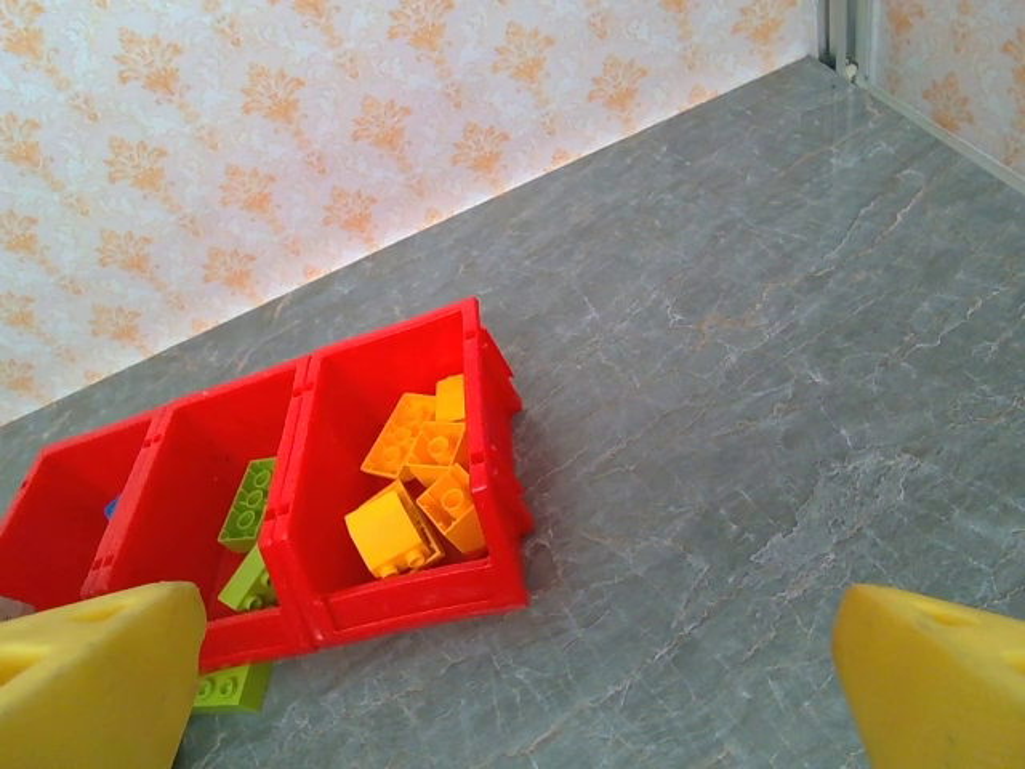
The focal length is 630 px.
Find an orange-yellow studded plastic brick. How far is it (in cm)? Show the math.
Position in the image: (386, 460)
Edge pixels: (384, 477), (412, 395)
Span in the image = √((412 − 384)² + (477 − 395)²) = 87 px
Actual span ≈ 5.5 cm
Distance = focal length × actual span / span in the image = 630 × 5.5 / 87 = 39.8 cm
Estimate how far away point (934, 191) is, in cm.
41.3
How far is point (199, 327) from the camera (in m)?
0.68
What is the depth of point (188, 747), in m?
0.36
